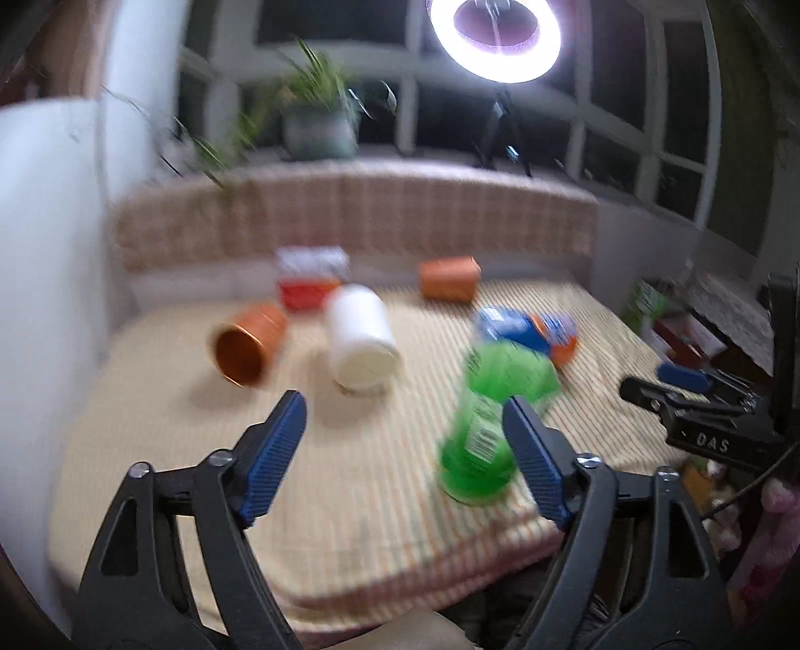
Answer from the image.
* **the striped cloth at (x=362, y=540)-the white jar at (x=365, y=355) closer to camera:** the striped cloth
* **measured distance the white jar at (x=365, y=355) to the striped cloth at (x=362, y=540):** 16.0cm
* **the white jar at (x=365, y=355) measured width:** 6.0cm
